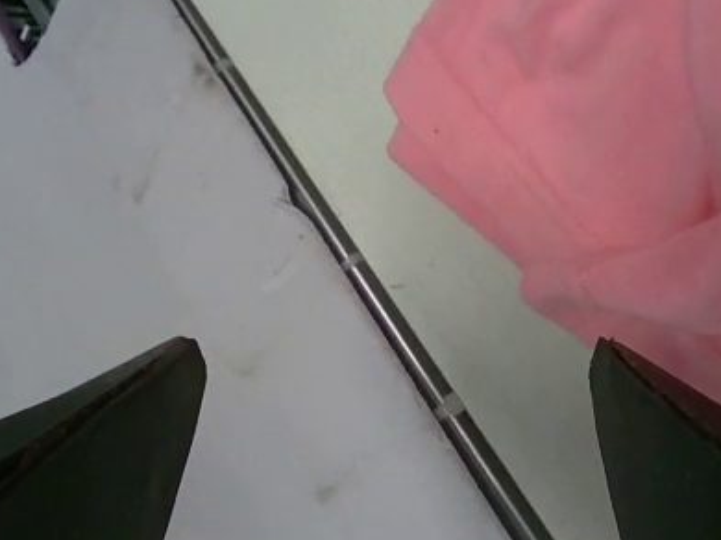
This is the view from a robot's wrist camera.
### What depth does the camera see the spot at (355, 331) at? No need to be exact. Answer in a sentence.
It's about 276 millimetres away.

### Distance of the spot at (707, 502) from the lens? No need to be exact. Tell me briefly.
About 86 millimetres from the camera.

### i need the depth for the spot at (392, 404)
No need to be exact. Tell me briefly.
Roughly 272 millimetres from the viewpoint.

